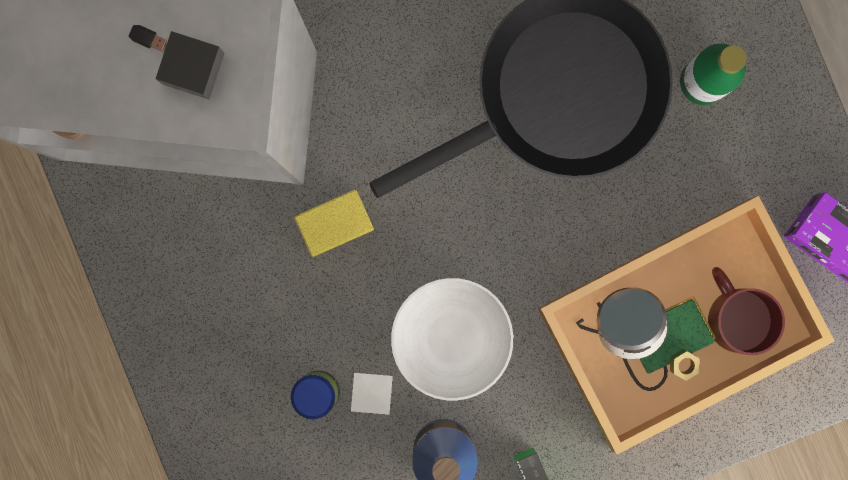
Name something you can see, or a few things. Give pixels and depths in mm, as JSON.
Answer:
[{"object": "pan", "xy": [564, 90], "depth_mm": 2368}, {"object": "plug", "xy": [146, 37], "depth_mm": 1813}]

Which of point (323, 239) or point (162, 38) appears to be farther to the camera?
point (323, 239)

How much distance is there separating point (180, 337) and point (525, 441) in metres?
0.45

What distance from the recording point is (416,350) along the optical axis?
235.3 cm

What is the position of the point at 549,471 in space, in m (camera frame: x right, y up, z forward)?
(0.158, -0.291, 2.359)

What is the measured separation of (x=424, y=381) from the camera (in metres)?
2.33

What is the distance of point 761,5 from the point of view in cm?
237.5

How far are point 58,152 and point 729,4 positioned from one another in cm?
86.2

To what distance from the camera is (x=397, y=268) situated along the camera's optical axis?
7.763 feet

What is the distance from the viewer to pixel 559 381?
92.99 inches

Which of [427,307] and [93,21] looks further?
[427,307]

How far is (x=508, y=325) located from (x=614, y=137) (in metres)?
0.28

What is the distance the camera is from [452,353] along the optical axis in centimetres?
235.9

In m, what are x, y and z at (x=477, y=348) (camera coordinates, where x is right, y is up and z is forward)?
(0.067, -0.136, 2.358)

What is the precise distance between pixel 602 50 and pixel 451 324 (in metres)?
0.40

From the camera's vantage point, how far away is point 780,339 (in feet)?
7.74

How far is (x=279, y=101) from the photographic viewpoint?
1905mm
